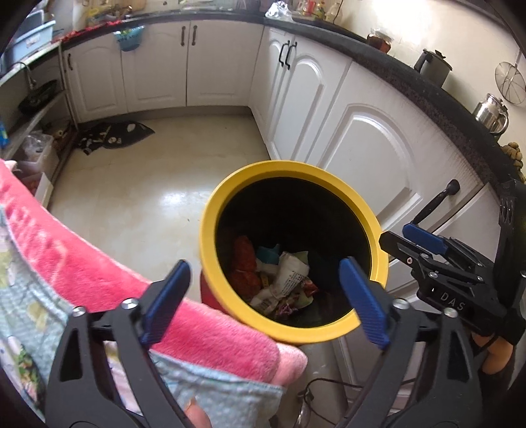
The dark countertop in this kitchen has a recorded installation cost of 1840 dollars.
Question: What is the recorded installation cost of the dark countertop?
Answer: The recorded installation cost of the dark countertop is 1840 dollars.

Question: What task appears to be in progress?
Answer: Possibly placing items into a round container

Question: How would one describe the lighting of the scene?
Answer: Bright and fairly even

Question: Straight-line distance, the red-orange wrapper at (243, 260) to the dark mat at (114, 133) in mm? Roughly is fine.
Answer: I'd say 1246 mm.

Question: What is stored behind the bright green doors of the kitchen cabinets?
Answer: The kitchen cabinet doors are white rather than green, and they are closed, so their contents cannot be seen.

